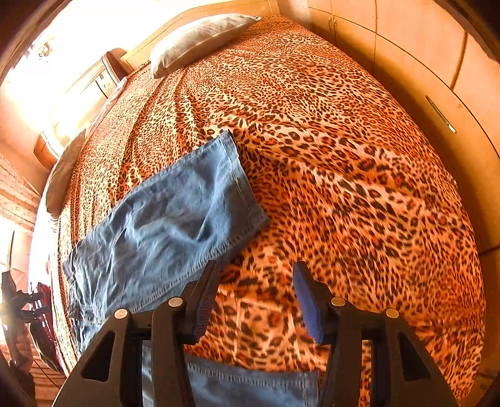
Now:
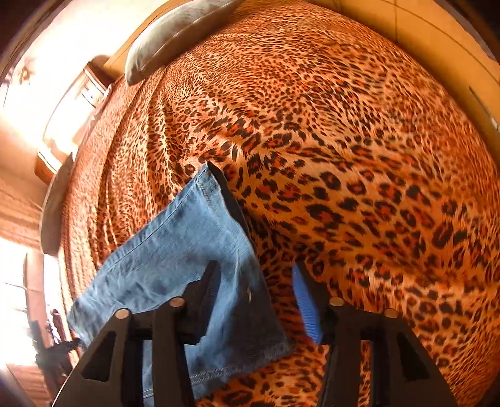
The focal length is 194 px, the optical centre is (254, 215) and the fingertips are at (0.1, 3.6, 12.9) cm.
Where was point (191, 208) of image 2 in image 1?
[212, 153]
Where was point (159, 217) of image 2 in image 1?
[185, 158]
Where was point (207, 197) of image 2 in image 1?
[225, 146]
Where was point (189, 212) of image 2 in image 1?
[210, 155]
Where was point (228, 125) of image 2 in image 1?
[238, 109]
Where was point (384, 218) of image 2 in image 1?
[324, 153]
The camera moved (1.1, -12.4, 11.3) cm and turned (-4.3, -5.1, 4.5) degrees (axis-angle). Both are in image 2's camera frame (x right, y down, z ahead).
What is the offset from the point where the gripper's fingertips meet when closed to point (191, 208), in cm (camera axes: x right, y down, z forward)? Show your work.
Same point in image 1: (212, 153)
Lens distortion: too large to triangulate
Depth by eye ≈ 18.7 cm
Right of the camera ≈ -6.4 cm
Down from the camera ≈ -0.6 cm
From the fingertips = (right, down, depth) - fingertips = (-6.4, -0.6, 18.7) - (0.1, 3.6, 12.9) = (-6.5, -4.2, 5.8) cm
Between the fingers? no
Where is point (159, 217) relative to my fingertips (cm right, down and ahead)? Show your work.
Same point in image 1: (185, 158)
Lens distortion: too large to triangulate
Depth by eye ≈ 20.2 cm
Right of the camera ≈ -10.9 cm
Down from the camera ≈ 0.2 cm
From the fingertips = (right, down, depth) - fingertips = (-10.9, 0.2, 20.2) - (0.1, 3.6, 12.9) = (-11.0, -3.4, 7.3) cm
Between the fingers? no
